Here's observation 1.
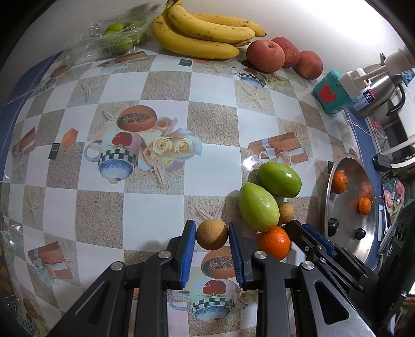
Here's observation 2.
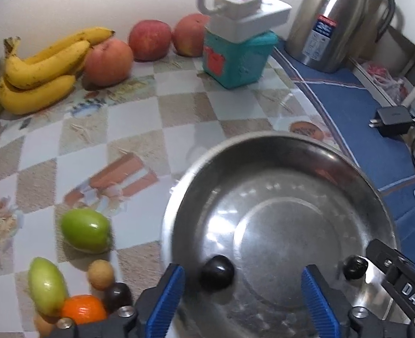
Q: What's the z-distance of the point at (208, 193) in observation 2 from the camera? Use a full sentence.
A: From where the picture was taken, the point at (208, 193) in observation 2 is about 0.203 meters away.
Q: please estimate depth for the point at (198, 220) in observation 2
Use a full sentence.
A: The depth of the point at (198, 220) in observation 2 is 0.192 meters.
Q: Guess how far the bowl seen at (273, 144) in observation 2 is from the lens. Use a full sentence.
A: Looking through the camera, the bowl seen at (273, 144) in observation 2 is about 0.223 meters away.
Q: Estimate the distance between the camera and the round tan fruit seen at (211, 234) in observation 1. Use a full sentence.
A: The round tan fruit seen at (211, 234) in observation 1 has a depth from the camera of 0.115 meters.
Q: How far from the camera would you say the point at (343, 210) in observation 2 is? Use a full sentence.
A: Along the camera's viewing axis, the point at (343, 210) in observation 2 is 0.215 meters out.
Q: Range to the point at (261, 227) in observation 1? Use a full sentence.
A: The point at (261, 227) in observation 1 is at a depth of 0.149 meters.
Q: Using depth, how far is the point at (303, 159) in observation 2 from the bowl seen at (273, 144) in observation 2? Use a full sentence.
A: From the point at (303, 159) in observation 2 to the bowl seen at (273, 144) in observation 2 it is 0.039 meters.
